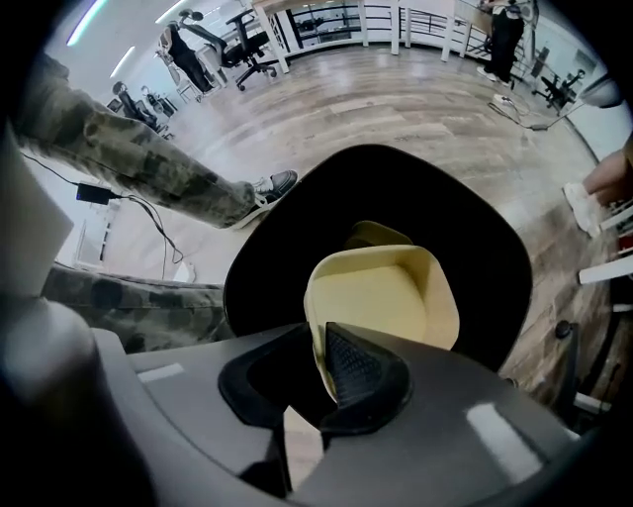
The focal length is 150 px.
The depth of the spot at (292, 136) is 52.8 cm.
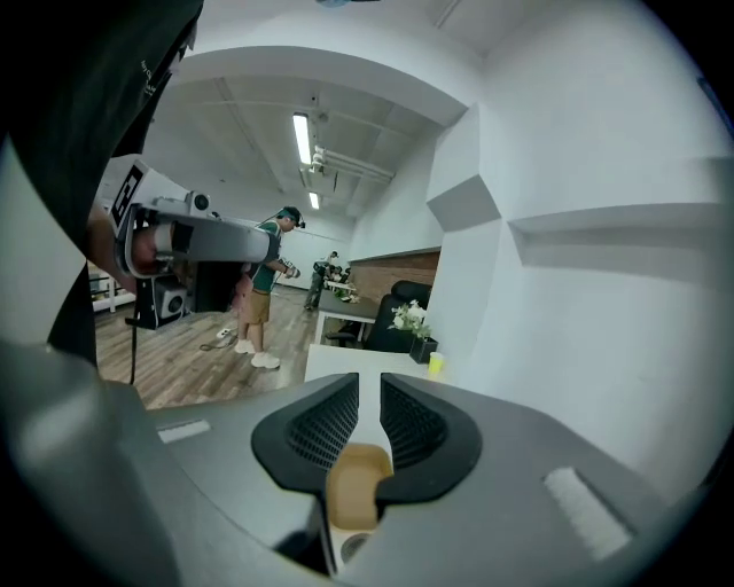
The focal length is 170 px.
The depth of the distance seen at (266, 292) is 147.2 cm.
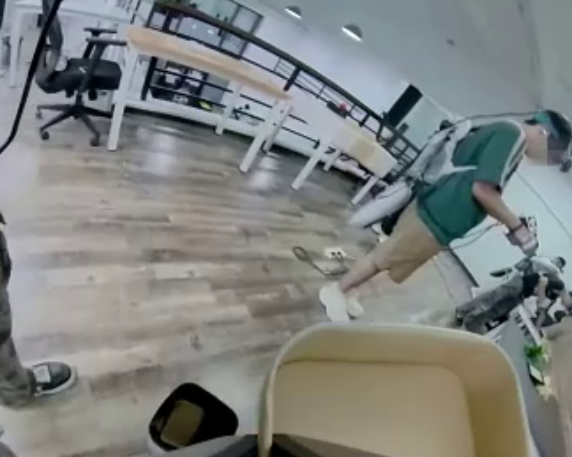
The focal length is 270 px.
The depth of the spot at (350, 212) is 318.6 cm.
